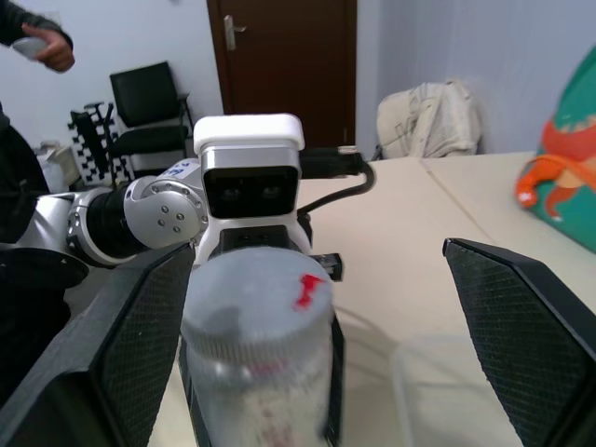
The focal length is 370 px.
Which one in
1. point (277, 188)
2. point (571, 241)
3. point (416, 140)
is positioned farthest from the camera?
point (416, 140)

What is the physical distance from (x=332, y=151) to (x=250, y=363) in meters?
0.125

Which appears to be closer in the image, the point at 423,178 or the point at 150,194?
the point at 150,194

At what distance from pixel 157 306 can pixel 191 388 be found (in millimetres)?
72

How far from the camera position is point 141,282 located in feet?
0.232

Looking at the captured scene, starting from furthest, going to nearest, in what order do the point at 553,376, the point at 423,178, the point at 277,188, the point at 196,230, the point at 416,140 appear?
the point at 416,140 → the point at 423,178 → the point at 196,230 → the point at 277,188 → the point at 553,376

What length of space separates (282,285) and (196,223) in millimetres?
165

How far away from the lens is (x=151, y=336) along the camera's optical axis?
7.2cm

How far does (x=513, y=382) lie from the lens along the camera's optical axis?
0.240ft

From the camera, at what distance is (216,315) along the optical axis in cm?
10.6

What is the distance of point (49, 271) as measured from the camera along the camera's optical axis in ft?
0.987

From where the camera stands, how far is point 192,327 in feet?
0.344

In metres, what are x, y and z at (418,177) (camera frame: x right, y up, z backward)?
(0.227, 0.074, -0.664)

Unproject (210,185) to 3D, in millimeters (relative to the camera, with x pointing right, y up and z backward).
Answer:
(-34, 14, -156)

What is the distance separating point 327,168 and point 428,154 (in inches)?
46.64

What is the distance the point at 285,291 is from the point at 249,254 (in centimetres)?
2.4

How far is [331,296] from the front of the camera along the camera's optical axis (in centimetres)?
11.6

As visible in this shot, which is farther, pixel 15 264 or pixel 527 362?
pixel 15 264

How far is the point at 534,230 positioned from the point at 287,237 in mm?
461

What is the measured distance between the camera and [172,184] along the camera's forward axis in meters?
0.266

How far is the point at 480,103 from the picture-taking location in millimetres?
1245

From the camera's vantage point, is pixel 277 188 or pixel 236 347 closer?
pixel 236 347

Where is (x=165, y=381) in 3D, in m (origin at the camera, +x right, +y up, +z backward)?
(-0.027, -0.035, -0.078)
